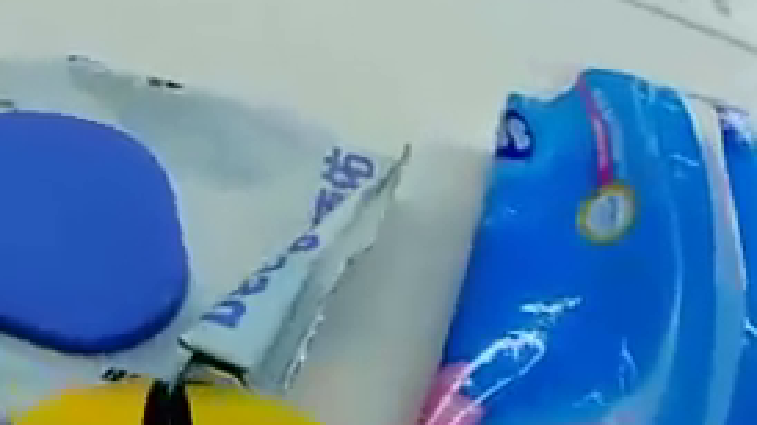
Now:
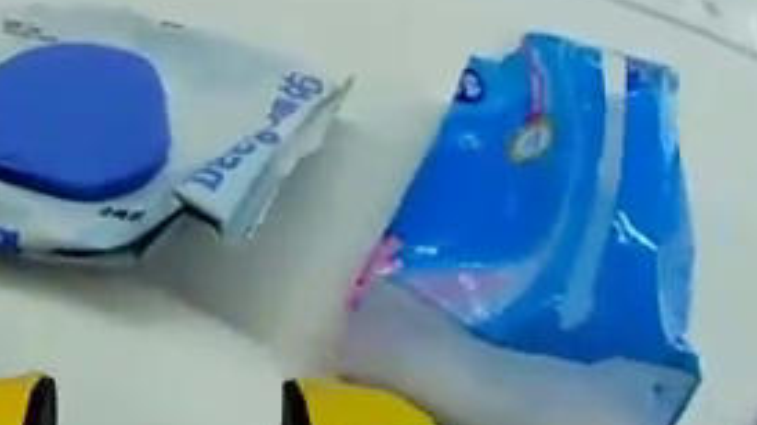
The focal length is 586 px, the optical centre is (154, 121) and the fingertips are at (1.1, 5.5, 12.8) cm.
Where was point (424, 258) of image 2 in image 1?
[506, 399]
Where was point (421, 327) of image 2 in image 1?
out of view
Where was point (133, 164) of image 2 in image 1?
[146, 308]
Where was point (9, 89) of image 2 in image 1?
out of view
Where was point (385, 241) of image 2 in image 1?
[446, 367]
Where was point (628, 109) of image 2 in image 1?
[732, 178]
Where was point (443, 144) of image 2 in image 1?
[493, 218]
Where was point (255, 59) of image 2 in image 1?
[282, 132]
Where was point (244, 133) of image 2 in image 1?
[279, 244]
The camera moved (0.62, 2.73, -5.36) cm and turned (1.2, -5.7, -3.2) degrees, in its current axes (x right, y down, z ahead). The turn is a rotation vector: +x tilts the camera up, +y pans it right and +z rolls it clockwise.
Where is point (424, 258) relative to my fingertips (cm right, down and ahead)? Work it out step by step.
In image 1: (506, 399)
Lens distortion: too large to triangulate
Depth ≈ 14.0 cm
Right of the camera ≈ 7.1 cm
Down from the camera ≈ 3.6 cm
Offset = (right, down, depth) - fingertips = (7.1, 3.6, 14.0) - (1.1, 5.5, 12.8) = (6.0, -1.9, 1.2) cm
Would closing now pinch that exact spot? no
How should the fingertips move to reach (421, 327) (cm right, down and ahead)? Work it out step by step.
In image 1: out of view, so can't triangulate
Depth ≈ 13.3 cm
Right of the camera ≈ 6.8 cm
Down from the camera ≈ 5.3 cm
Offset = (right, down, depth) - fingertips = (6.8, 5.3, 13.3) - (1.1, 5.5, 12.8) = (5.7, -0.2, 0.5) cm
Would closing now pinch that exact spot? no
